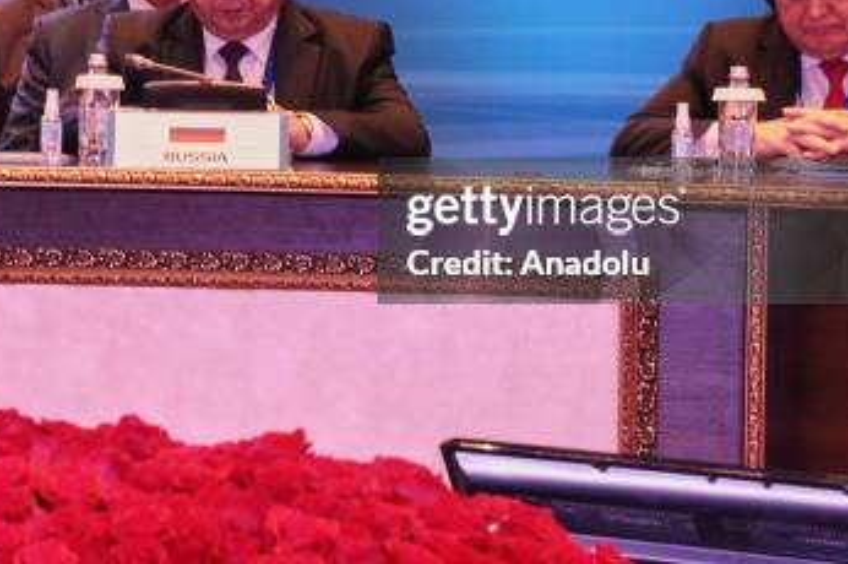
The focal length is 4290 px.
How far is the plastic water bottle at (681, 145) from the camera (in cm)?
802.6
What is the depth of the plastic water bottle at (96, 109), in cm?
772.6
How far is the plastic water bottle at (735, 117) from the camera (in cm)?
776.8
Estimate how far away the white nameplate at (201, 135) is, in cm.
718.8
